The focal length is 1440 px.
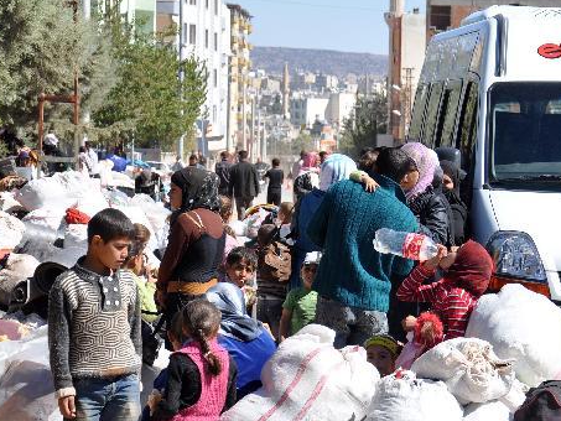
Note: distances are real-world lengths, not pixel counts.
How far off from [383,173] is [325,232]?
58 cm

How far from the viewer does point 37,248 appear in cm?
1459

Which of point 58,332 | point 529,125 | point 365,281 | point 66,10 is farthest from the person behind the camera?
point 66,10

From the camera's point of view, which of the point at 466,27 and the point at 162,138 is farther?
the point at 162,138

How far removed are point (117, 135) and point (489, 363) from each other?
48.6 metres

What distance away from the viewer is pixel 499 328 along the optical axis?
737 centimetres

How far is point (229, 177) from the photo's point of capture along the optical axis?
31496 mm

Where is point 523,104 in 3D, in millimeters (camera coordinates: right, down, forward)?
(1633, -714, 9653)

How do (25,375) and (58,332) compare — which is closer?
(58,332)

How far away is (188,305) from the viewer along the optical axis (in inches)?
277

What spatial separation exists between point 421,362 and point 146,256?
581 cm

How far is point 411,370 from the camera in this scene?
6946mm

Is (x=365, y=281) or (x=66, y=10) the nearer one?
(x=365, y=281)

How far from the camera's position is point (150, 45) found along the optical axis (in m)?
62.9

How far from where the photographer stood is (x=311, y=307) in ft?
31.0

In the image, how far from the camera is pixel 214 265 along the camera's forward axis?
858 centimetres

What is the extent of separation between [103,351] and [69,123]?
3578cm

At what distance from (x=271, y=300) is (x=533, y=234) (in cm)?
302

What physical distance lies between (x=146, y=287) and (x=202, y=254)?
1.54 m

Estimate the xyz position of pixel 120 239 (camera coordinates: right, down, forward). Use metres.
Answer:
(-0.69, 0.13, 6.31)

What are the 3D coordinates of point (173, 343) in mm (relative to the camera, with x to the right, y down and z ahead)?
(-540, 676, 7338)

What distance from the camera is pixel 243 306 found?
849 centimetres

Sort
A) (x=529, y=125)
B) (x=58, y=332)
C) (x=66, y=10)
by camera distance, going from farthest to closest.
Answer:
1. (x=66, y=10)
2. (x=529, y=125)
3. (x=58, y=332)
